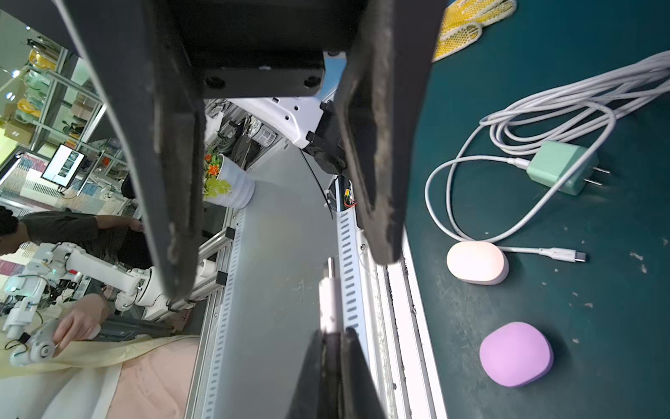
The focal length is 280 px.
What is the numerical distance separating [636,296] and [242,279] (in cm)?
64.7

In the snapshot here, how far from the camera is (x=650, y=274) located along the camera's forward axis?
0.243 m

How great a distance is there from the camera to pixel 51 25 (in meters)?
0.598

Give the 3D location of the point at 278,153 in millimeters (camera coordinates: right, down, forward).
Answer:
(-165, -155, 813)

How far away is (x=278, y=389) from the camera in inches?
18.67

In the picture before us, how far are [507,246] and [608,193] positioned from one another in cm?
9.9

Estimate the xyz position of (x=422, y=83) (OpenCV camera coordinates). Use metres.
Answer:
(0.025, -0.034, 0.081)

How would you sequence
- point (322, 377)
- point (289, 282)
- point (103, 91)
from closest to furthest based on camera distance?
point (103, 91) < point (322, 377) < point (289, 282)

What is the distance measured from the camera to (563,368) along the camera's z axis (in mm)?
260

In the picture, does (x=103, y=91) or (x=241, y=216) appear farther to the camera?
(x=241, y=216)

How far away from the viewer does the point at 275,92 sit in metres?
0.122

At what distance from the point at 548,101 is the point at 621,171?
103 millimetres

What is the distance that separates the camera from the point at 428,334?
13.64 inches

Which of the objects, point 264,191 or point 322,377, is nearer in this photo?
point 322,377

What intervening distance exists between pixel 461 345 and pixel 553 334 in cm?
8.4

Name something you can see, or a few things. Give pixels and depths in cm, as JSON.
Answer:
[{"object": "green adapter", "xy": [557, 166], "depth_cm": 29.2}, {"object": "peach case", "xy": [478, 263], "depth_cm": 31.4}, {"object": "plug", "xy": [328, 297], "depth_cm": 9.2}]

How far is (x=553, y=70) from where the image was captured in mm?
355

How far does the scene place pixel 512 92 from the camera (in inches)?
15.06
